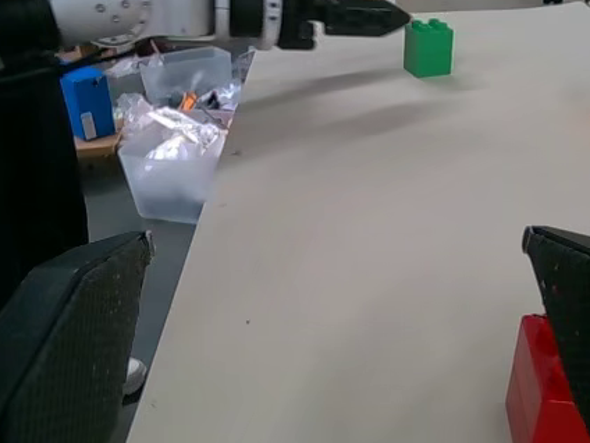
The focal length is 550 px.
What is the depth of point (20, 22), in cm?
34.2
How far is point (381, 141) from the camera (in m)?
0.364
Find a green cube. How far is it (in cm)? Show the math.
Position in the image: (427, 42)
Opposite edges: (428, 22), (428, 77)
Apparent span = 77 - 22 = 55 px
Actual span ≈ 4.5 cm
Depth = focal length × actual span / apparent span = 550 × 4.5 / 55 = 45.0 cm
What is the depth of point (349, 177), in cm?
32.4
